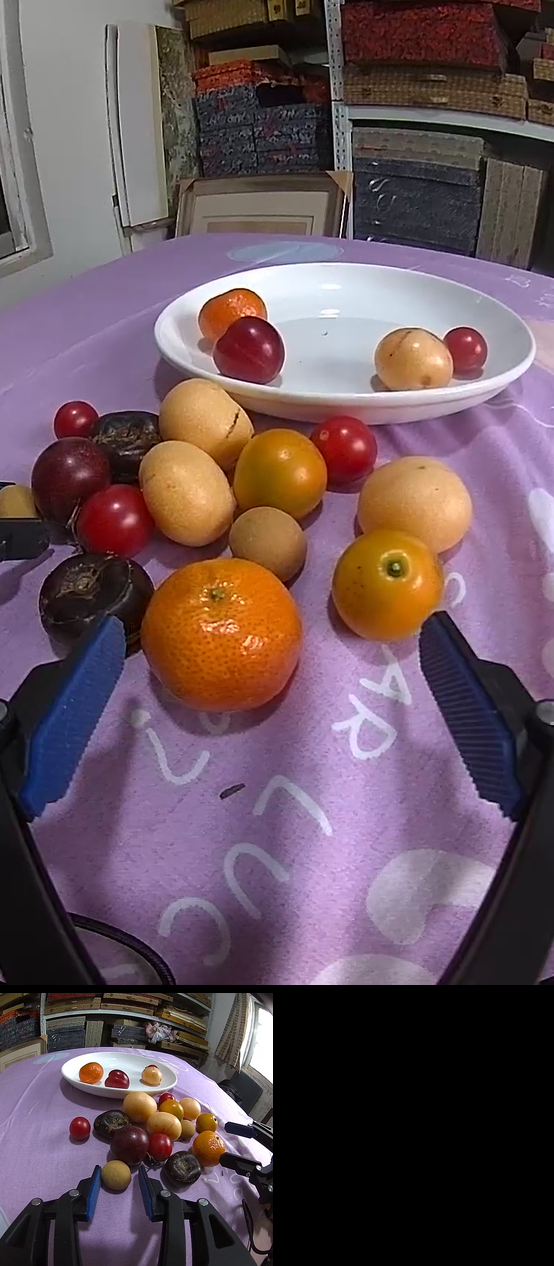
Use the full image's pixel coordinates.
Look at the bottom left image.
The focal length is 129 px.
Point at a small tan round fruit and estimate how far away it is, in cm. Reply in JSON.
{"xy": [116, 1174], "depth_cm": 10.9}
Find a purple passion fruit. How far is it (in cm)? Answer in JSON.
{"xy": [129, 1144], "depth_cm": 11.7}
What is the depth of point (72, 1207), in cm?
6.4
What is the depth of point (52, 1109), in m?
0.191
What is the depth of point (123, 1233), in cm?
9.3
